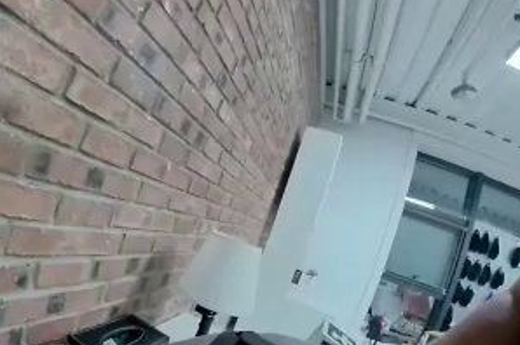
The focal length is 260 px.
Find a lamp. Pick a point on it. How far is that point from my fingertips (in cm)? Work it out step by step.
Where the fingertips would meet: pixel (250, 319), depth ~ 11.0 cm
Lamp: pixel (220, 277), depth ~ 61.5 cm
Ahead = object depth - fingertip depth = 61.5 - 11.0 = 50.5 cm
Right of the fingertips ~ -3.7 cm
Down from the fingertips ~ 13.7 cm
Distance = sqrt(ahead**2 + right**2 + down**2) = sqrt(50.5**2 + (-3.7)**2 + 13.7**2) = 52.5 cm
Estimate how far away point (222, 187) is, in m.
0.943
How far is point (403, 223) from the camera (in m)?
2.819
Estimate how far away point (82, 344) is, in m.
0.427
